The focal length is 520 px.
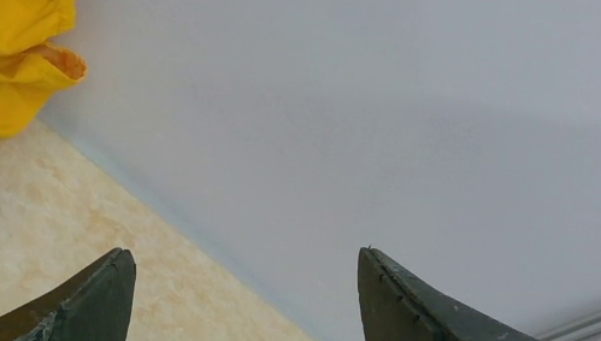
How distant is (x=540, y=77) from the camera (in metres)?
0.673

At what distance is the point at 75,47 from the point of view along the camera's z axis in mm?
616

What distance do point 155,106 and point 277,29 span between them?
0.613 feet

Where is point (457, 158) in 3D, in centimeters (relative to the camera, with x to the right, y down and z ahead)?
(21.2, -1.5, 73.8)

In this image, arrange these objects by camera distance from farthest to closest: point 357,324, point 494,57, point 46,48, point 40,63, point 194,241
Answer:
1. point 357,324
2. point 194,241
3. point 494,57
4. point 46,48
5. point 40,63

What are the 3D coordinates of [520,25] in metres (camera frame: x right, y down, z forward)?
(0.251, -0.165, 0.634)

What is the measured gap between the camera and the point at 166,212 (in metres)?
0.760

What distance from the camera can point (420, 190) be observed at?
0.767 metres

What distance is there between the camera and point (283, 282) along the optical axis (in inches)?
34.22

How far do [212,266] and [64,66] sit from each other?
373 mm

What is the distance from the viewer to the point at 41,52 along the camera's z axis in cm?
56.5

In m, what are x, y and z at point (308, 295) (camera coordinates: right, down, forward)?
(0.013, 0.215, 0.890)

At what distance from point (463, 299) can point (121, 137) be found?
2.044ft

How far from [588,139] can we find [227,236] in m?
0.519

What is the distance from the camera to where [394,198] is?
0.773 metres

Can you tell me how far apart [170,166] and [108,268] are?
618 millimetres

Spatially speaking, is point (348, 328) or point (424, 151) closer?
point (424, 151)

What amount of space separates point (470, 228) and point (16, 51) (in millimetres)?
661

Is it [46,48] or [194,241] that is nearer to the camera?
[46,48]

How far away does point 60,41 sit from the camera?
612 millimetres

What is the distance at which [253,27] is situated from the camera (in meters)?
0.615

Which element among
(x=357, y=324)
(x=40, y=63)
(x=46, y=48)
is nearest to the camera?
(x=40, y=63)
